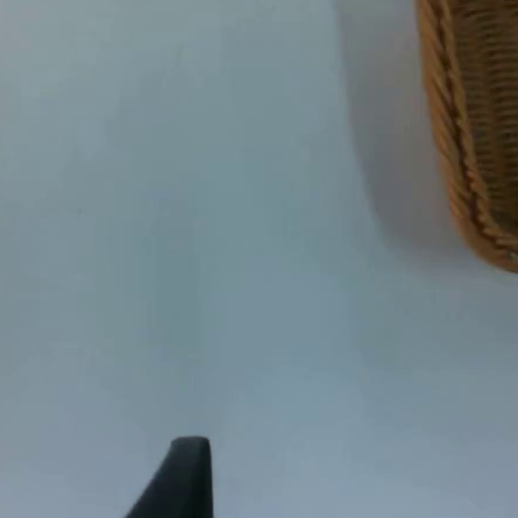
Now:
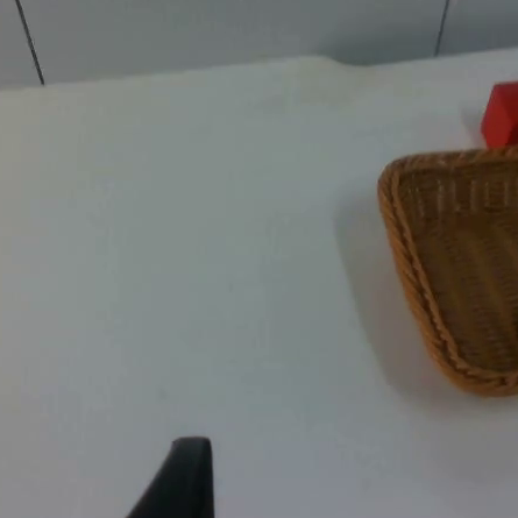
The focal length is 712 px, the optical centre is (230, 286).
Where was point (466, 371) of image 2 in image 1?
[495, 239]
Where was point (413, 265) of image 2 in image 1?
[449, 73]
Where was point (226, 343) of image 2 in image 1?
[171, 152]
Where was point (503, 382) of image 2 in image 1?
out of view
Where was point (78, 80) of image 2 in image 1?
out of view
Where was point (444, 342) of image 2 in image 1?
[473, 195]
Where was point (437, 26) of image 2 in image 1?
out of view
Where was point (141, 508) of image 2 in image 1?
on the gripper
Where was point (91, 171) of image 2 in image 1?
out of view
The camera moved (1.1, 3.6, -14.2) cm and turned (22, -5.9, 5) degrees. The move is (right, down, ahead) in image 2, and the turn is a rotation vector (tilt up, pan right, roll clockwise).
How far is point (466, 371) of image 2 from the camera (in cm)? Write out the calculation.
In image 1: (495, 239)
Lens distortion: small
Corrected for the turn = (495, 239) rotated by (-22, 5.9, -5) degrees = (604, 495)
Shift in x = 604 - 466 = 138 px
Pixels from centre = 604 - 230 = 374 px
Depth = (focal length · move right - pixels from centre · move ahead) / shift = (712 · 1.1 - 374 · (-14.2)) / 138 = (783.2 - (-5310.8)) / 138 = 6094 / 138 = 44.2 cm
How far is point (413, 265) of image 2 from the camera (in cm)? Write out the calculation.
In image 1: (449, 73)
Lens distortion: small
Corrected for the turn = (449, 73) rotated by (-22, 5.9, -5) degrees = (514, 329)
Shift in x = 514 - 413 = 101 px
Pixels from centre = 514 - 230 = 284 px
Depth = (focal length · move right - pixels from centre · move ahead) / shift = (712 · 1.1 - 284 · (-14.2)) / 101 = (783.2 - (-4032.8)) / 101 = 4816 / 101 = 47.7 cm
